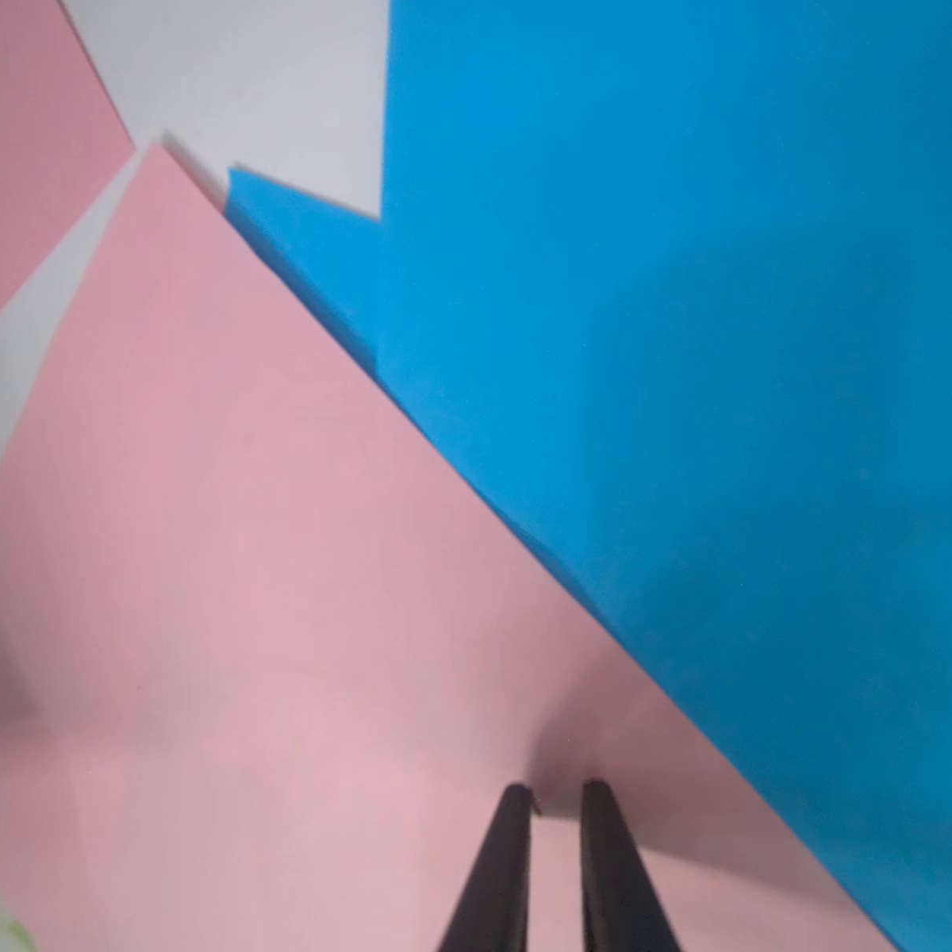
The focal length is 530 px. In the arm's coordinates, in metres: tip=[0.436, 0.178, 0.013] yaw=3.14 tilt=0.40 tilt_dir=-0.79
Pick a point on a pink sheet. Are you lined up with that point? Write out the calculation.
Pink sheet: pixel (253, 666)
Going straight down, the gripper lands at: (581, 744)
Offset right in the image ≈ -0.078 m
Offset up in the image ≈ 0.007 m
Image right, in the arm's axes = (cos(yaw), sin(yaw)) = (cos(3.14), sin(3.14)) = (-1.000, 0.002)
Image up, in the arm's axes = (-sin(yaw), cos(yaw)) = (-0.002, -1.000)
Move = offset right × image right + offset up × image up = -0.078 × (-1.000, 0.002) + 0.007 × (-0.002, -1.000) = (0.078, -0.007) m
New position = tip + move = (0.436, 0.178) + (0.078, -0.007) = (0.514, 0.171) m
Length of the move = √(0.078² + (-0.007)²) = 0.078 m
Lined up (within 0.02 m)? 0.078 ≥ 0.02, so no
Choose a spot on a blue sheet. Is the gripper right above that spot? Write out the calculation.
Blue sheet: pixel (846, 302)
Going straight down, the gripper lands at: (581, 744)
Offset right in the image ≈ 0.042 m
Offset up in the image ≈ 0.079 m
Image right, in the arm's axes = (cos(yaw), sin(yaw)) = (cos(3.14), sin(3.14)) = (-1.000, 0.002)
Image up, in the arm's axes = (-sin(yaw), cos(yaw)) = (-0.002, -1.000)
Move = offset right × image right + offset up × image up = 0.042 × (-1.000, 0.002) + 0.079 × (-0.002, -1.000) = (-0.042, -0.079) m
New position = tip + move = (0.436, 0.178) + (-0.042, -0.079) = (0.394, 0.099) m
Length of the move = √((-0.042)² + (-0.079)²) = 0.089 m
Lined up (within 0.02 m)? 0.089 ≥ 0.02, so no
